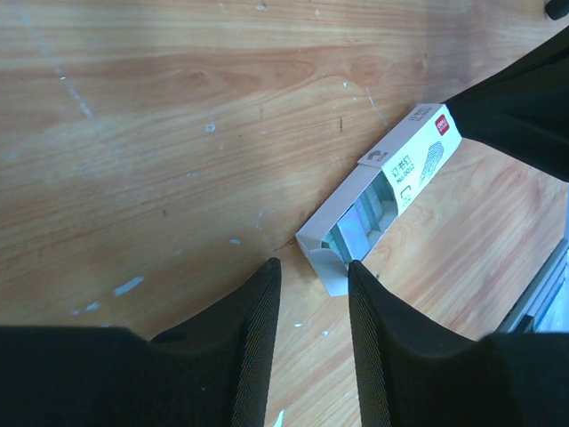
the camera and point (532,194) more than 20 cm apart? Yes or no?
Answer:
yes
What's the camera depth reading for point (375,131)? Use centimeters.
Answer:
18.5
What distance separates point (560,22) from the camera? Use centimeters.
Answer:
35.9
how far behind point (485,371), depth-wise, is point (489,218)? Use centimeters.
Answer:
27.8
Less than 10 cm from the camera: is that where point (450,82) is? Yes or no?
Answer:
no
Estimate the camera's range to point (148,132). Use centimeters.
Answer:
11.3
